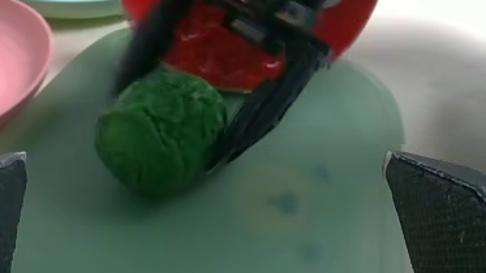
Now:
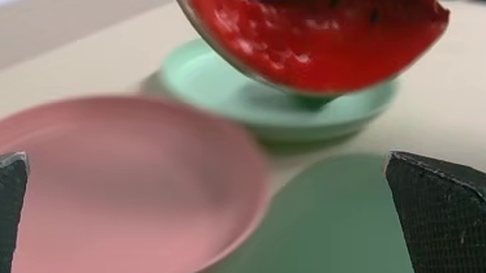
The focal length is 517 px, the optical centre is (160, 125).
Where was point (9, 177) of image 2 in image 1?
on the gripper
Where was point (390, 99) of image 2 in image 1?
out of view
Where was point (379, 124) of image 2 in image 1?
out of view
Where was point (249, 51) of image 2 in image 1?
moved
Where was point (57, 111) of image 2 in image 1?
out of view
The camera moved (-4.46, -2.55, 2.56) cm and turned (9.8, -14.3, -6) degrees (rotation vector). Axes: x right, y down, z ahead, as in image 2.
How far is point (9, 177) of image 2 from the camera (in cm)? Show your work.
Match in image 1: it moves with the camera, so can't triangulate
Depth by eye: about 9.2 cm
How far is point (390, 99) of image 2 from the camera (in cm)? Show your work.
Match in image 1: out of view, so can't triangulate
Depth by eye: about 39.8 cm
